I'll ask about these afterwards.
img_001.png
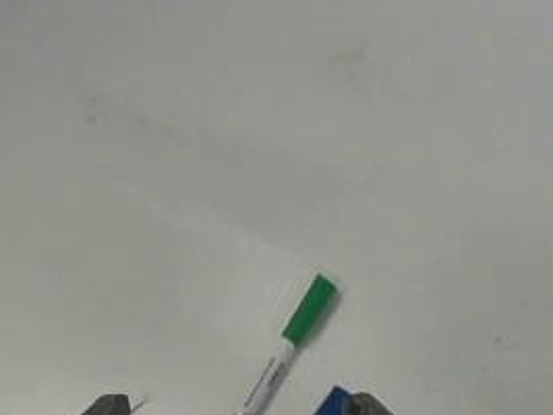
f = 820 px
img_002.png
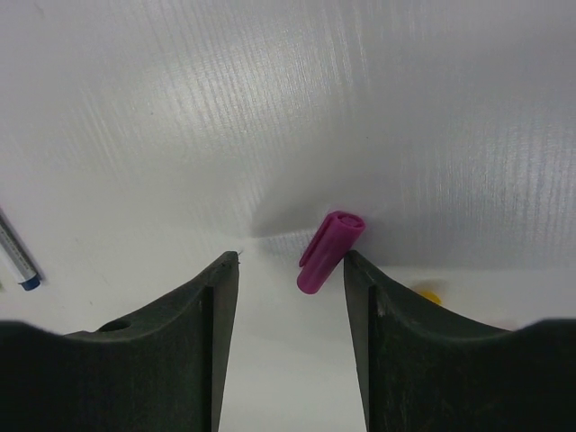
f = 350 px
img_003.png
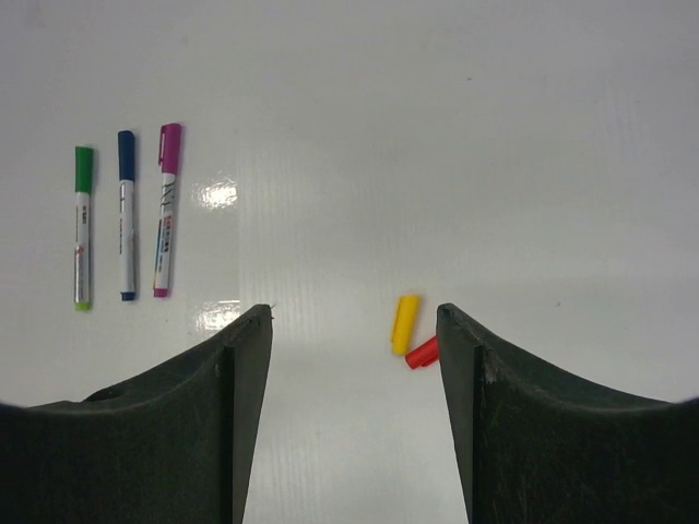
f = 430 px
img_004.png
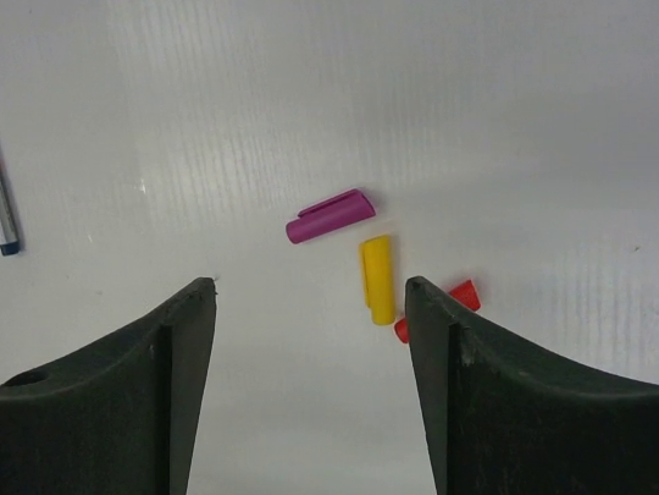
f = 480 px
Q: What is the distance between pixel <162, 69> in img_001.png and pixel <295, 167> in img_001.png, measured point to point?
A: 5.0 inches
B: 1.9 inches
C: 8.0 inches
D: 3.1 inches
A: A
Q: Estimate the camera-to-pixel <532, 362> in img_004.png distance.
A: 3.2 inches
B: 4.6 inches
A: A
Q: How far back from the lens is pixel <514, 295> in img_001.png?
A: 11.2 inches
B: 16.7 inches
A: B
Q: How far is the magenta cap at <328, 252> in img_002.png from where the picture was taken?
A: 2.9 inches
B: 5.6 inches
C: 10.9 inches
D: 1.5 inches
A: B
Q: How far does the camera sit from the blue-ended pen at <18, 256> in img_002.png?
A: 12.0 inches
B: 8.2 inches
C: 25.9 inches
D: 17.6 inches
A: B
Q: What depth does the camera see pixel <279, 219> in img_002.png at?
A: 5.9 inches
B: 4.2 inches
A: A
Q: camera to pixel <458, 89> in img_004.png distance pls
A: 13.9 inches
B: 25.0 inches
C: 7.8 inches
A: C
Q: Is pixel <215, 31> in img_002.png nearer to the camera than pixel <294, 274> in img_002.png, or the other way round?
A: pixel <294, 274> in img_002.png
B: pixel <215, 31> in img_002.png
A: B
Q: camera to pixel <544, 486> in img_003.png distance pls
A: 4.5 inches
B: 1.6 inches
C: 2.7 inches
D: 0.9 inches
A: C
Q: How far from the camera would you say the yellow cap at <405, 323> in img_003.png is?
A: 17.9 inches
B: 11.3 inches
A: B
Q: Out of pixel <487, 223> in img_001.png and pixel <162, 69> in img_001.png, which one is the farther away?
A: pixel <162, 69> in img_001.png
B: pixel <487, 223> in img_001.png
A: A
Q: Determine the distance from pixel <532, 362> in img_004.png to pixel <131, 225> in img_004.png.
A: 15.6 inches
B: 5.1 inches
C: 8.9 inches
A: C
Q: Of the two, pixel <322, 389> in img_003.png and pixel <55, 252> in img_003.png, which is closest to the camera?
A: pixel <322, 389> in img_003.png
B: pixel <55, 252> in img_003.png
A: A
